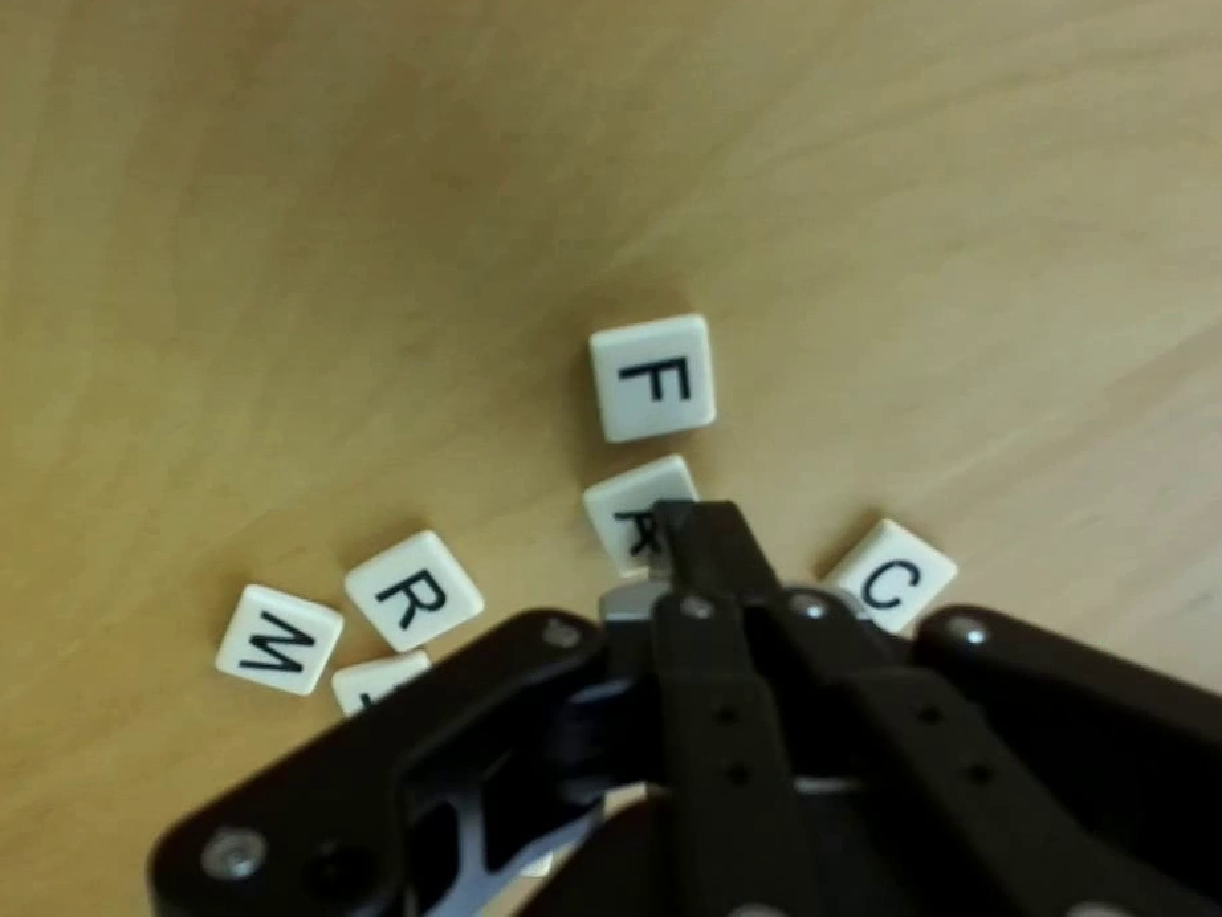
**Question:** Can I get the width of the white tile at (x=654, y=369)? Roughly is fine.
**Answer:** 2 cm

